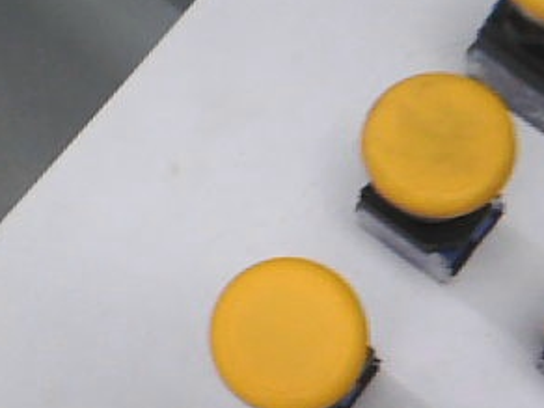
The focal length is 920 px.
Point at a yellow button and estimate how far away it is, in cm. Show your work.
Position in the image: (289, 323)
Opposite edges: (211, 337), (367, 337)
Apparent size = 367 - 211 = 156 px
Real size ≈ 3.7 cm
Depth = focal length · real size / apparent size = 920 · 3.7 / 156 = 21.8 cm
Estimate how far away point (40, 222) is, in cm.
31.2
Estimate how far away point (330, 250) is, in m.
0.30
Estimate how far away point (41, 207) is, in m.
0.31
